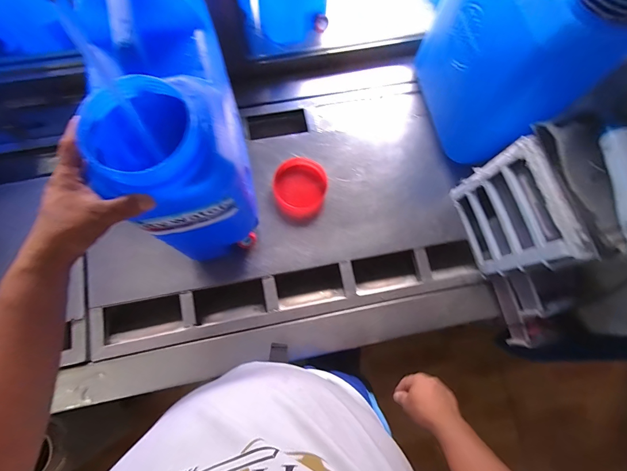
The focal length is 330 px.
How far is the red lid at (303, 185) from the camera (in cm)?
75.7
